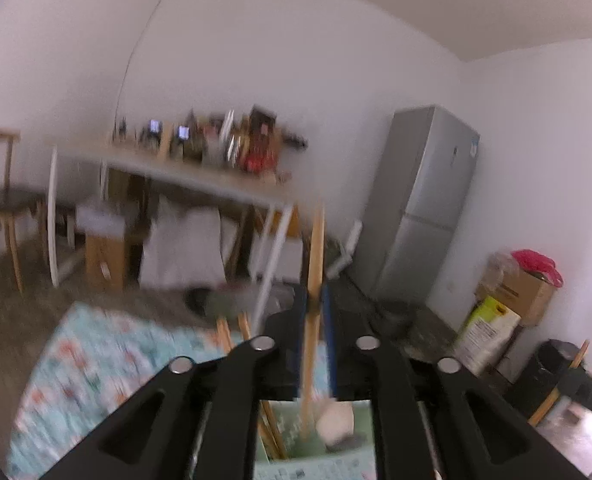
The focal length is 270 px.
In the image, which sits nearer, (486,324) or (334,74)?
(486,324)

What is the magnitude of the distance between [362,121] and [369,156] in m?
0.329

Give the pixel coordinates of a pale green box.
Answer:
(308, 448)

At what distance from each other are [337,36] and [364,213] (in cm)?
172.0

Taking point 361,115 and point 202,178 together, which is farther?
point 361,115

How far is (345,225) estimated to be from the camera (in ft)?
7.859

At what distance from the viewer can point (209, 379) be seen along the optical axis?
0.074 metres

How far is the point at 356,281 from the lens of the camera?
7.362 feet

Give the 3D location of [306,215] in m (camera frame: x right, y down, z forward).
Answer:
(0.087, -0.212, 2.286)

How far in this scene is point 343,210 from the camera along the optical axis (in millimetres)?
2350

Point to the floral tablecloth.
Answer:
(98, 367)

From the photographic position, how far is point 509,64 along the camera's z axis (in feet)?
4.817

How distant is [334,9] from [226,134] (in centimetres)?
182.4

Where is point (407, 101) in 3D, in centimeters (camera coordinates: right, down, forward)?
(107.6, -135.7, 215.3)

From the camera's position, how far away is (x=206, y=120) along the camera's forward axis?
170.5 centimetres

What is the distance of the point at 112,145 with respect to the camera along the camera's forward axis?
0.970 metres

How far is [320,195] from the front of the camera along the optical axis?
2.267 metres

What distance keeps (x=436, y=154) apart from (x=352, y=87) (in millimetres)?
974

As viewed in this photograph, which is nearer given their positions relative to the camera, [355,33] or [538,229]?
[538,229]
